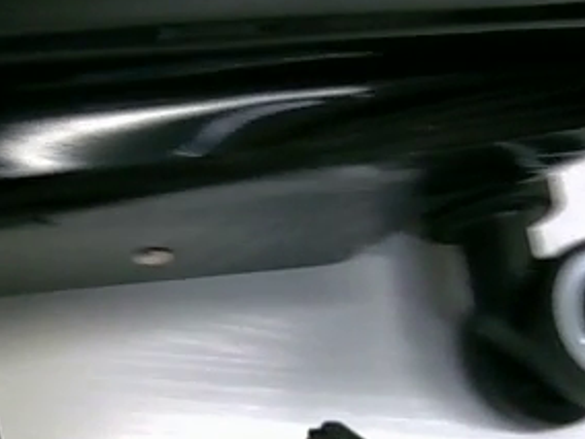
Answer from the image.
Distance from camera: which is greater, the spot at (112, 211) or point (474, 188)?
point (474, 188)
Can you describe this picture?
A blurry close-up shows a glossy black object with a grey panel beneath it and what looks like a black caster wheel on the right, above a pale, shiny surface.
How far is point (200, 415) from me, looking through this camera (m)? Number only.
0.265
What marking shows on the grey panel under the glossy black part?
a small, pale round spot
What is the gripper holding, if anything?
nothing that can be seen
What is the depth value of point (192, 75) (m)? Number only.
0.166
